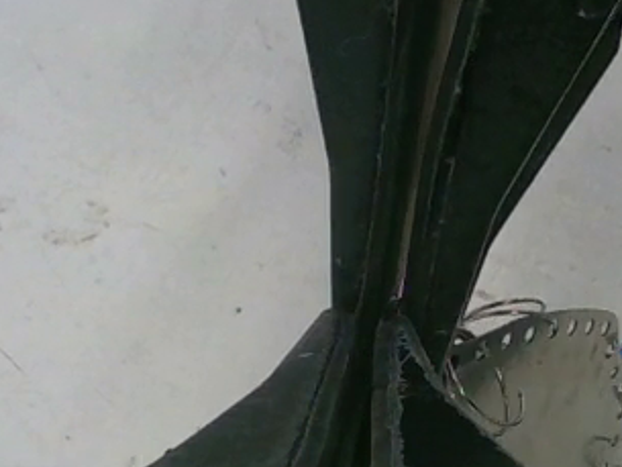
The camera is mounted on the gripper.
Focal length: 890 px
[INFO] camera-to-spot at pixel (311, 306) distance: 0.315 meters
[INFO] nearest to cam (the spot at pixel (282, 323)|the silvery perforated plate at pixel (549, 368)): The silvery perforated plate at pixel (549, 368)
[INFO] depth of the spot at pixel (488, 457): 0.083 meters
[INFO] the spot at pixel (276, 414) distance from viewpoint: 0.097 meters
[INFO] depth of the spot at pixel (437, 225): 0.135 meters
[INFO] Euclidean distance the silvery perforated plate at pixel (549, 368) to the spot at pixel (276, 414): 0.102 meters
